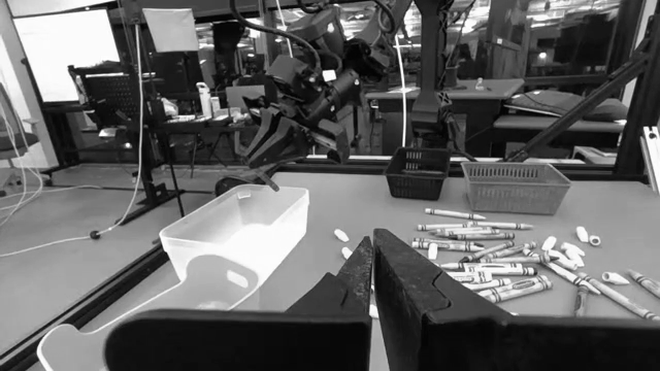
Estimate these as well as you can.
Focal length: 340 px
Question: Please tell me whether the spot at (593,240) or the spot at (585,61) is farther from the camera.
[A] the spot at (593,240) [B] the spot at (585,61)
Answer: B

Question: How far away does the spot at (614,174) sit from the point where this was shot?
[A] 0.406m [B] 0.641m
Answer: B

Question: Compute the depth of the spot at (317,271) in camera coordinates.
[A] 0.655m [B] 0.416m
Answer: B

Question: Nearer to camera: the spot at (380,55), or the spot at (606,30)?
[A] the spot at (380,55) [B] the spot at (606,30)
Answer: A

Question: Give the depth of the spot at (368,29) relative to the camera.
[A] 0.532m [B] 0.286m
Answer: A

